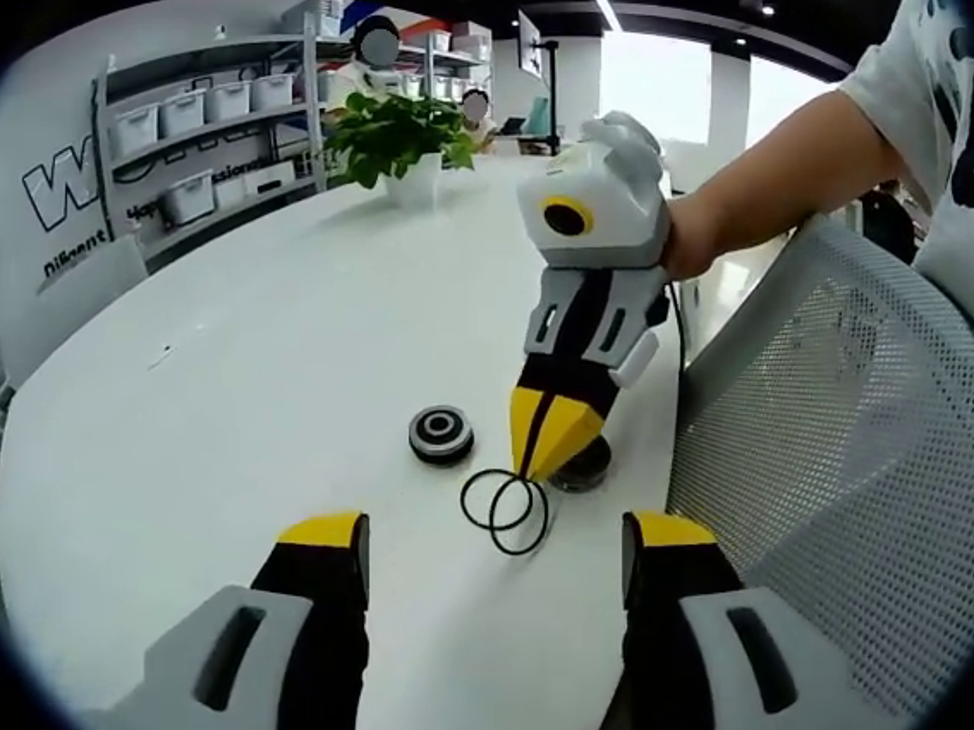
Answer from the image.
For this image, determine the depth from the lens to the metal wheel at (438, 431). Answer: Its depth is about 22.9 cm.
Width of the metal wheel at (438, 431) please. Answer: I'd put it at 4.2 cm.
